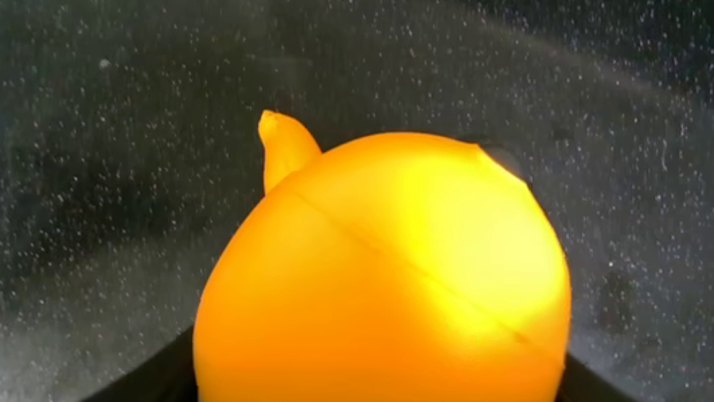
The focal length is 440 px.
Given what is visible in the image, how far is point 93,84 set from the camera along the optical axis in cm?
19.2

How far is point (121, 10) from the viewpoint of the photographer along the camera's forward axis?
0.635 ft

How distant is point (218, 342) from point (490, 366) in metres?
0.043

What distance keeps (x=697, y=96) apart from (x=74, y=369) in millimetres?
295

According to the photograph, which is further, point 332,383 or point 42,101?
point 42,101

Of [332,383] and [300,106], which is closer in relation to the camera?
[332,383]

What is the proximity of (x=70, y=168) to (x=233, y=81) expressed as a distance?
3.30 inches

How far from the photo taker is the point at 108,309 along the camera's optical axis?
0.187m

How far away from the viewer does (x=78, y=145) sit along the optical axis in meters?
0.191

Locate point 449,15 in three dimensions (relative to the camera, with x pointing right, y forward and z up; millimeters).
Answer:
(41, 193, 82)

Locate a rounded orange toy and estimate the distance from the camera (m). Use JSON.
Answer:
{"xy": [382, 293], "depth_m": 0.068}

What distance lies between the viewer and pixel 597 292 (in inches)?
7.39

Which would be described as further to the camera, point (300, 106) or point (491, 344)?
point (300, 106)

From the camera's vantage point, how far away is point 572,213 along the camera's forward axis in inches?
7.45

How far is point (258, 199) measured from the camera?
0.189m

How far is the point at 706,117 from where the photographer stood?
0.190m

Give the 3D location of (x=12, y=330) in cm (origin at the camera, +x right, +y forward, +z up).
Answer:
(-15.4, 18.7, -5.8)

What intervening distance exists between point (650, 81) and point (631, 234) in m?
0.067
